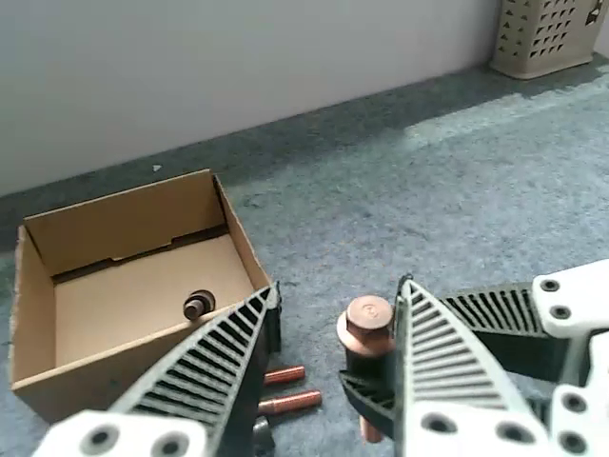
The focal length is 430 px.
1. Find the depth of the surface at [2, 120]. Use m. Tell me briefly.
The range from the camera to the surface at [2, 120] is 0.408 m.
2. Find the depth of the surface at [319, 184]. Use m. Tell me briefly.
The range from the camera to the surface at [319, 184] is 0.433 m.
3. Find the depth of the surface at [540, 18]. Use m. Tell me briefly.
The range from the camera to the surface at [540, 18] is 0.539 m.
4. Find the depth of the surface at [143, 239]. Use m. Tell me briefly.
The range from the camera to the surface at [143, 239] is 0.362 m.
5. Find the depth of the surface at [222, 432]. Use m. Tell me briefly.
The range from the camera to the surface at [222, 432] is 0.077 m.
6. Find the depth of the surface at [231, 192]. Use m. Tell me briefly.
The range from the camera to the surface at [231, 192] is 0.430 m.
